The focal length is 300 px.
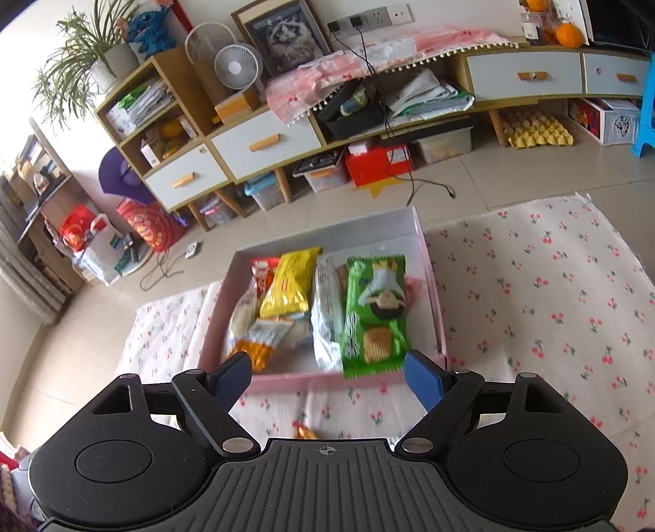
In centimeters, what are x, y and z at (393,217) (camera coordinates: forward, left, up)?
(35.9, -7.8, 7.8)

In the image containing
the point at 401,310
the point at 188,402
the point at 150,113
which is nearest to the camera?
the point at 188,402

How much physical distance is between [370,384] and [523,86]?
1.061m

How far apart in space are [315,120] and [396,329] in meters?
0.899

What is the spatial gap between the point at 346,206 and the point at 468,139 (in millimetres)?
527

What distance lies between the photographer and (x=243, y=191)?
49.90 inches

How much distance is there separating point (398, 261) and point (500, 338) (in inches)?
4.83

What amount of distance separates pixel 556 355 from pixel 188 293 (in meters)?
0.528

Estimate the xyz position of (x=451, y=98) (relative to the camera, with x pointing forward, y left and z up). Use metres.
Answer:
(0.795, -0.395, 0.592)

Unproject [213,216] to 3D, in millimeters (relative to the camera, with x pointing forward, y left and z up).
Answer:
(1307, 529, 300)

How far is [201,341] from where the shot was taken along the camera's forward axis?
401 millimetres

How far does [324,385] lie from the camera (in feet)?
0.892

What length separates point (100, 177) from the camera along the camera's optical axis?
1052 mm

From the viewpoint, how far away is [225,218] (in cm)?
132.0

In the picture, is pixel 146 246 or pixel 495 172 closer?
pixel 495 172

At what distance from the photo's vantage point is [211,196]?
1.246m

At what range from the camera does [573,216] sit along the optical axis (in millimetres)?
281

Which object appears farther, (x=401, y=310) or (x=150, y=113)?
(x=150, y=113)

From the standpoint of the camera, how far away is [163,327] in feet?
1.507

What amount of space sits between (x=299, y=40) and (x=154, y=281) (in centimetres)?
123.9

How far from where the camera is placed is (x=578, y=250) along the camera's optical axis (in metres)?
0.257

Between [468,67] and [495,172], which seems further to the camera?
[495,172]

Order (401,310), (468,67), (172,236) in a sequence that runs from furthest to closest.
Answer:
(172,236) > (468,67) > (401,310)
